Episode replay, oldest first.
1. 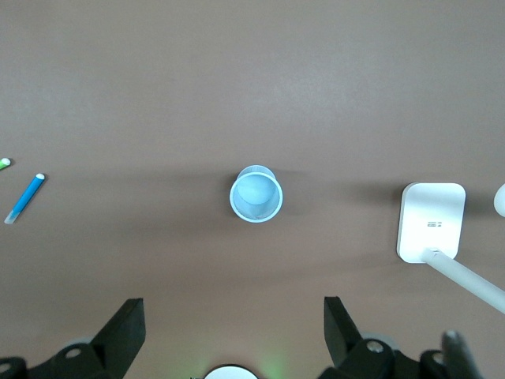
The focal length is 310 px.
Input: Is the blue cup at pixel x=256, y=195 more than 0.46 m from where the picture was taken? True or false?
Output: True
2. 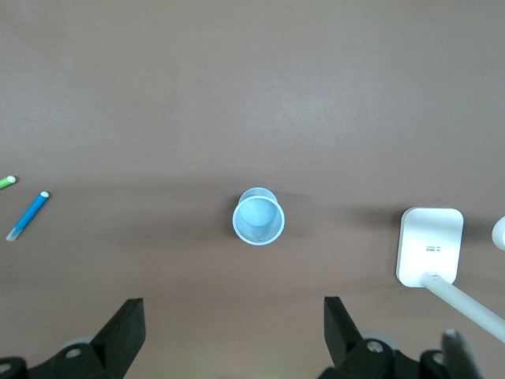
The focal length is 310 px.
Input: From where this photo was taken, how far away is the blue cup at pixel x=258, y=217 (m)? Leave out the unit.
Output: 0.619
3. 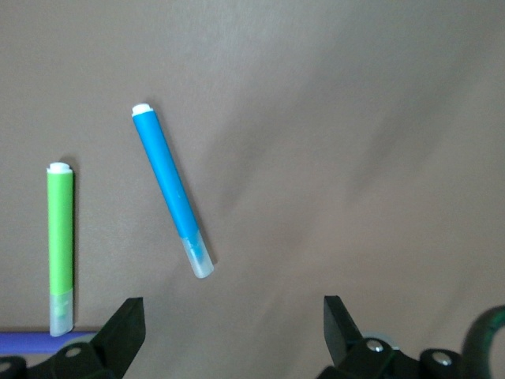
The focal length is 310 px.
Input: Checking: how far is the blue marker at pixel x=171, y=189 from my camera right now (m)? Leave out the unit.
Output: 0.211
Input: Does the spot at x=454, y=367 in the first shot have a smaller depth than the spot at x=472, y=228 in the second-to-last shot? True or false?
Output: True
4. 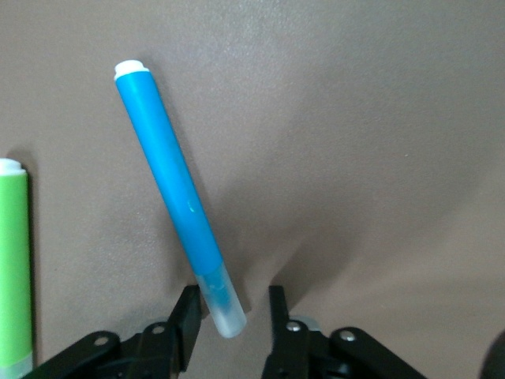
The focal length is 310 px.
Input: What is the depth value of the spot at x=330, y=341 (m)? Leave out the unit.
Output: 0.112
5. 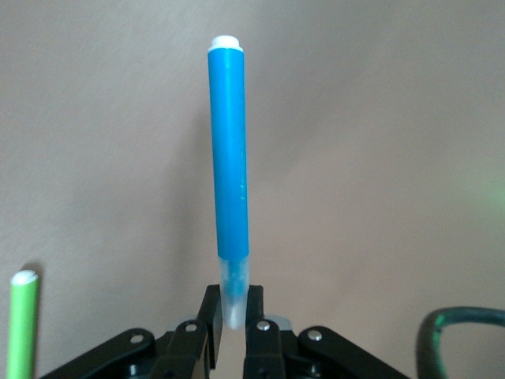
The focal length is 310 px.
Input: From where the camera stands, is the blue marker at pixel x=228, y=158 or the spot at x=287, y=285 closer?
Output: blue marker at pixel x=228, y=158
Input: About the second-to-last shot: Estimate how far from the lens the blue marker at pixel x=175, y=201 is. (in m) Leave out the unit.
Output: 0.130
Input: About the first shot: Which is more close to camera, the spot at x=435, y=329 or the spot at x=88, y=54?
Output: spot at x=88, y=54
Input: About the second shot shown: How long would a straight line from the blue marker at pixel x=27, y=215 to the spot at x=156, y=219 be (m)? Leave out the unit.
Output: 0.260
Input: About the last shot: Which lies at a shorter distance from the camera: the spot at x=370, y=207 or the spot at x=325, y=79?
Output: spot at x=325, y=79
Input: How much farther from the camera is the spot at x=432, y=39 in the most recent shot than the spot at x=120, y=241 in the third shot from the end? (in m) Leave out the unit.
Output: 0.061
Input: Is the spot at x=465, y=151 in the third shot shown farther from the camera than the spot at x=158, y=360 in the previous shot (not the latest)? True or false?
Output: True
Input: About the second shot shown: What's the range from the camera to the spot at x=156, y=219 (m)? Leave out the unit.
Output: 0.632
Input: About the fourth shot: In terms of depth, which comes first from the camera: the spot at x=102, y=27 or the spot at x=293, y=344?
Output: spot at x=293, y=344
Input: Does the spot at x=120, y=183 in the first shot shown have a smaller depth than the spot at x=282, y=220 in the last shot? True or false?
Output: False
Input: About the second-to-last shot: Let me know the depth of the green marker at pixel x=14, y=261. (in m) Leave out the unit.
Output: 0.138
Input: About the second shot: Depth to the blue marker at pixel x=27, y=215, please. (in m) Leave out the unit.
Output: 0.620
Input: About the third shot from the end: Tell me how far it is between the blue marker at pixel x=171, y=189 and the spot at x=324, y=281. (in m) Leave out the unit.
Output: 0.143
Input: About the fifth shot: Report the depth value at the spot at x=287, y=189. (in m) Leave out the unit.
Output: 0.282
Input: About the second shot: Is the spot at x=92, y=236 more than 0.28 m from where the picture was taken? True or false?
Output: True
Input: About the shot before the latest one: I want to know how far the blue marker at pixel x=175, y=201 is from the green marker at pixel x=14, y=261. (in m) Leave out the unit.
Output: 0.081
